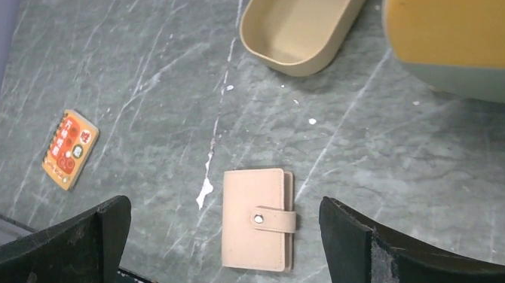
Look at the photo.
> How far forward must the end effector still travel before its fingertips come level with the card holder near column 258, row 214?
Approx. 4.0 in.
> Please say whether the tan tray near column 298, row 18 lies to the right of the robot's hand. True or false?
True.
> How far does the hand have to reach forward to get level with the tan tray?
Approx. 11.1 in.
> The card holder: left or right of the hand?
Right.
